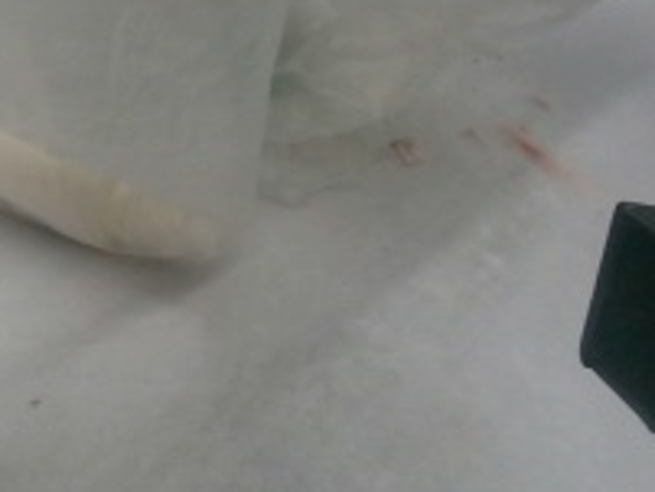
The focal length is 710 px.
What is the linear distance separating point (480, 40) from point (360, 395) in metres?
0.192

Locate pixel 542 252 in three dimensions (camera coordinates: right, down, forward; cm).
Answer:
(6.2, 0.2, 22.6)

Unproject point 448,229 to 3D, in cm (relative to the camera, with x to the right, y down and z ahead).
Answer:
(3.5, -0.5, 22.7)

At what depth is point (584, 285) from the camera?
0.713 feet

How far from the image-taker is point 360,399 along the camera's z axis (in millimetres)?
176

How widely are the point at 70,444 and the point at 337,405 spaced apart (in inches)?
2.54

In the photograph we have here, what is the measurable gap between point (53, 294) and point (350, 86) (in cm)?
14.5

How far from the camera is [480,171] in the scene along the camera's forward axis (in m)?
0.250

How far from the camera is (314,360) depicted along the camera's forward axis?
182 mm

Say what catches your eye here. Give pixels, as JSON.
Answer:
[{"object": "bag", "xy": [161, 63]}]

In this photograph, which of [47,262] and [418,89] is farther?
[418,89]

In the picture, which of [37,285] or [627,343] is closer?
[627,343]

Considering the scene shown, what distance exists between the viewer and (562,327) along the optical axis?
0.670 feet

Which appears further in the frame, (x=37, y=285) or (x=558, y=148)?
(x=558, y=148)

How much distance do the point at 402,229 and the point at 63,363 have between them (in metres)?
0.109

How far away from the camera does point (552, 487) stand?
0.168 m

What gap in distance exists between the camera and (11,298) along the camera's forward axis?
0.180 m

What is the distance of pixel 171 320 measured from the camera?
18.4 cm
